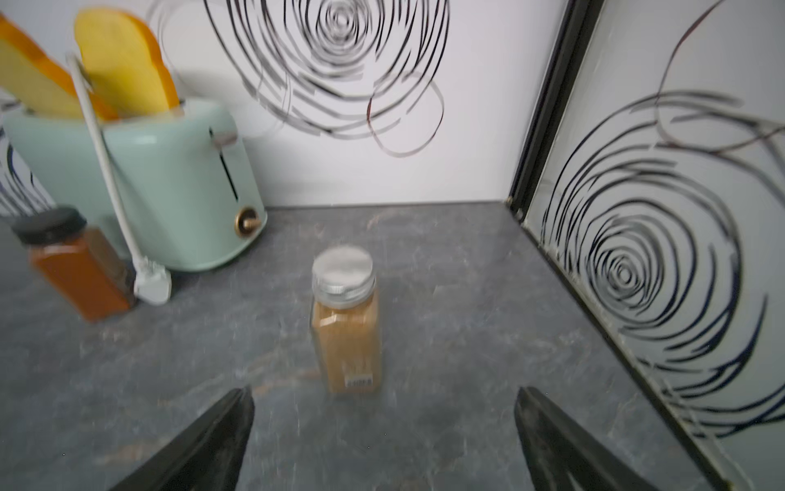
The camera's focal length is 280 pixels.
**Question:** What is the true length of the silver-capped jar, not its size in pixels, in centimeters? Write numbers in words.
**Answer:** twelve centimetres

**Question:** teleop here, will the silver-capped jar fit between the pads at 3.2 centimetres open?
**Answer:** no

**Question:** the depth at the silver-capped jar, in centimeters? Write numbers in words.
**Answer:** eighteen centimetres

